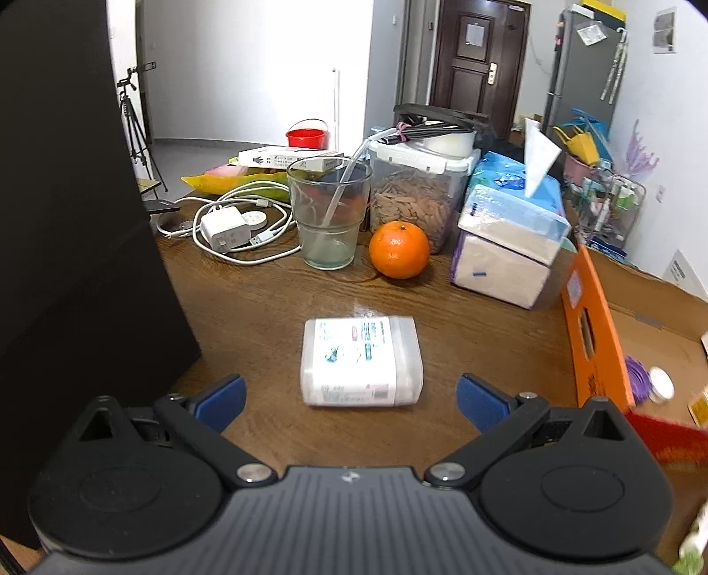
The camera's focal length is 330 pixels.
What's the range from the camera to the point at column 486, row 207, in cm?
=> 28.4 centimeters
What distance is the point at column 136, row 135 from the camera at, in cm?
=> 165.6 centimeters
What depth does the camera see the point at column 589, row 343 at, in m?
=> 0.247 meters
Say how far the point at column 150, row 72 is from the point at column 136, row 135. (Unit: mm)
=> 2121 millimeters
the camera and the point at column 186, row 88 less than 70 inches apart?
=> No
